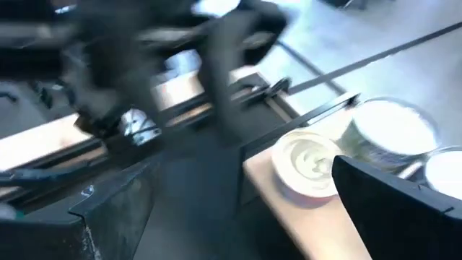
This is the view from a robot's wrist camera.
Suppose two copies of the silver-lidded tin at (x=390, y=136) slid sideways at the same speed in opposite directions. Which way, left or right, is the one that exits the photo last going?
=> Left.
Gust hitting the gold-lidded tin at (x=305, y=151) on its outward-facing side: would it move left or right in the photo?
=> Left.
